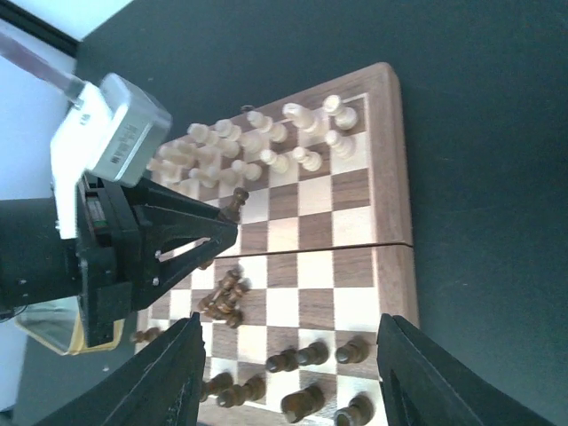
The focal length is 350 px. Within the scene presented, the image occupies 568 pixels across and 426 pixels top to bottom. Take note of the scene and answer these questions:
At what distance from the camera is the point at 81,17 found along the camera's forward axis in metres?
0.69

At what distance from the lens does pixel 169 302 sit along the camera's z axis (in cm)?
35.3

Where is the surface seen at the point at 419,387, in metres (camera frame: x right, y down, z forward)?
(0.027, 0.034, 0.067)

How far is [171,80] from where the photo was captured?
1.583 ft

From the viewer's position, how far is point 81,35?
0.74 m

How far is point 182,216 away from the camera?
209 millimetres

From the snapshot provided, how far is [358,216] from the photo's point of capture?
255 mm

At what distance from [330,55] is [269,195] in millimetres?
150

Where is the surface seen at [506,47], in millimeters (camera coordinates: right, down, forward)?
(161, -118, 244)

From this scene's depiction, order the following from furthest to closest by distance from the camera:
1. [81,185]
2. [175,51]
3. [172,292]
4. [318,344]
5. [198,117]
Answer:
[175,51], [198,117], [172,292], [318,344], [81,185]

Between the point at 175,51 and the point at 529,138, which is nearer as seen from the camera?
the point at 529,138

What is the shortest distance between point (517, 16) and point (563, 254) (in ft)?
0.56

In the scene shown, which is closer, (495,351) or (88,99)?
(88,99)

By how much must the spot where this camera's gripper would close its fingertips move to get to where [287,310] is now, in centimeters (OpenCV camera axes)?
(0.3, 4.2, 17.8)

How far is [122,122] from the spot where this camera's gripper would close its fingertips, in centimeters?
11.7

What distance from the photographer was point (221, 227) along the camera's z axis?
0.782ft

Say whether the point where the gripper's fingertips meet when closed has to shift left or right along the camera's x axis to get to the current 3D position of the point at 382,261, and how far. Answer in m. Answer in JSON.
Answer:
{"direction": "right", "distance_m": 0.068}

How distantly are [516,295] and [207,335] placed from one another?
0.803 ft

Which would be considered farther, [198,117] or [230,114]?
[198,117]

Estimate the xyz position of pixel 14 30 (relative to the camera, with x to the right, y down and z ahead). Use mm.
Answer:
(-526, -363, 681)

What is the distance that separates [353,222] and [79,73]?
0.69 metres

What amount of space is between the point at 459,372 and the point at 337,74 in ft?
1.00

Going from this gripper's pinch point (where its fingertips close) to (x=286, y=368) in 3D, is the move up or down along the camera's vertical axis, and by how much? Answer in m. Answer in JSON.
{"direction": "down", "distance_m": 0.079}

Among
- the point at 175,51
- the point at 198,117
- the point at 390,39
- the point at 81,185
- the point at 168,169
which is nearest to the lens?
the point at 81,185

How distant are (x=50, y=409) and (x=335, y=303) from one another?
49.1cm

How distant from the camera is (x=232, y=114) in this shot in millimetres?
394

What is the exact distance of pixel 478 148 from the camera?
24.1 centimetres
